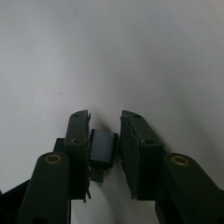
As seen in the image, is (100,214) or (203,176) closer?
(203,176)

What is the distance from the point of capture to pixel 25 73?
0.124 m

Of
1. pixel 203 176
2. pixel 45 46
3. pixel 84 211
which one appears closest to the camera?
pixel 203 176

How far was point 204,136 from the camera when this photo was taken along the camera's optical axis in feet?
0.394

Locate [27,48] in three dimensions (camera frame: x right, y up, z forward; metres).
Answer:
(-0.056, 0.042, 0.129)

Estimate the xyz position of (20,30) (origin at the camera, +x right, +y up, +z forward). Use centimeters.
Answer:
(-6.3, 5.7, 13.3)

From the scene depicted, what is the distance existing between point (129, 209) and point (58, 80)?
3.30 inches

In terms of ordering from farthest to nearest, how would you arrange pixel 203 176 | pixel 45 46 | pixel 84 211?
pixel 45 46
pixel 84 211
pixel 203 176

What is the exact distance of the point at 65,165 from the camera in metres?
0.064

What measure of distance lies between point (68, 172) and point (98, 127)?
0.188 feet

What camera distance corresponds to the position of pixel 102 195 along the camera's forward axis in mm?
108

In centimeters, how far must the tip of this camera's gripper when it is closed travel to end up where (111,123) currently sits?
0.9

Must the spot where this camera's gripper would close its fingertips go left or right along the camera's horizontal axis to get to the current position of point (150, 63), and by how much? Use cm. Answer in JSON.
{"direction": "right", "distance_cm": 3.0}

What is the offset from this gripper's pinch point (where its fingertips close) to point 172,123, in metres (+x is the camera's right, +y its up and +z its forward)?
(0.040, 0.000, 0.009)

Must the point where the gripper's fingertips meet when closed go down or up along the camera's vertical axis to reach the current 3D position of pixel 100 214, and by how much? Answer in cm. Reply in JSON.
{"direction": "down", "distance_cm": 4.7}

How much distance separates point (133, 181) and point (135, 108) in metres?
0.052

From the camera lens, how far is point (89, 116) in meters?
0.117

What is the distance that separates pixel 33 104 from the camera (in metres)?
0.119

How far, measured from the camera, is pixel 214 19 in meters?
0.143

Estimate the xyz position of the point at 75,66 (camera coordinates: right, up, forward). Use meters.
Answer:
(-0.023, 0.029, 0.128)

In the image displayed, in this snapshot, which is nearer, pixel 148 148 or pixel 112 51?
pixel 148 148

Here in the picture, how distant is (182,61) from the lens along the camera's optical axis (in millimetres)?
133

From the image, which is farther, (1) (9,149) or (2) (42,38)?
(2) (42,38)

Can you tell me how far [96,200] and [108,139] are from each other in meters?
0.038

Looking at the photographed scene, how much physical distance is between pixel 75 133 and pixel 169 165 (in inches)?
1.37

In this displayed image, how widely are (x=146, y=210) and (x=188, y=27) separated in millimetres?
116

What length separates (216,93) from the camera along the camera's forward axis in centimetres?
12.8
